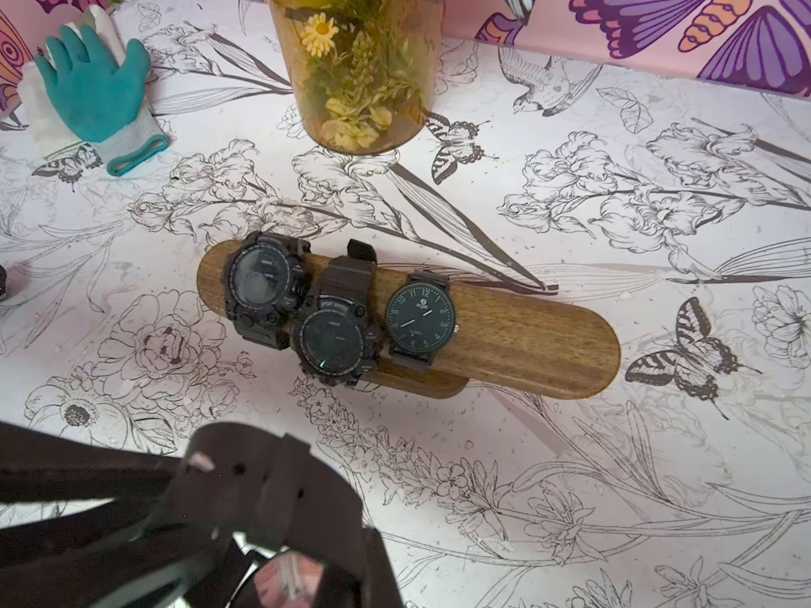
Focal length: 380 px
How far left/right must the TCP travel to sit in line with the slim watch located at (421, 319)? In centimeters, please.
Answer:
4 centimeters to the right
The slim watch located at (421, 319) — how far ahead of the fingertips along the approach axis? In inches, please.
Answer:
approx. 5 inches
